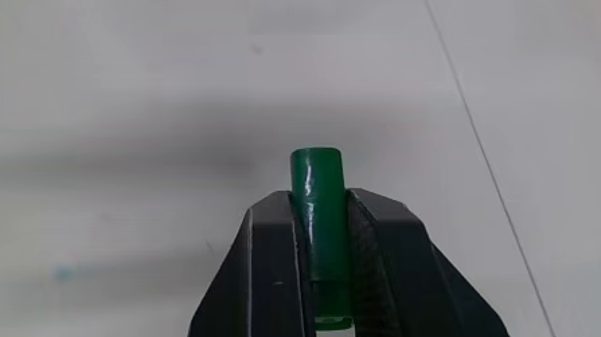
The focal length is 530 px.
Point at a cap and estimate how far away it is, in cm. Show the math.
Position in the image: (320, 215)
Edges: (317, 148), (328, 329)
Size in the image = sqrt((328 - 317)^2 + (329 - 148)^2) = 181 px
Physical size: about 3.3 cm
Depth = focal length * physical size / size in the image = 530 * 3.3 / 181 = 9.7 cm
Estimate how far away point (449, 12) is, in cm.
27.5
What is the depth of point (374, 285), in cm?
7.3
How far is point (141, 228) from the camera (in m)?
0.18
